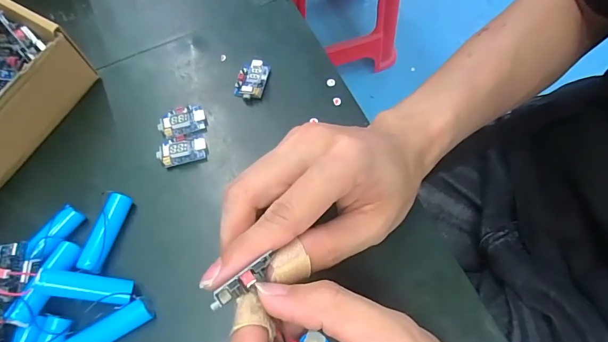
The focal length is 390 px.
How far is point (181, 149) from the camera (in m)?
0.271
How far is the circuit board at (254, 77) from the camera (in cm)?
29.5
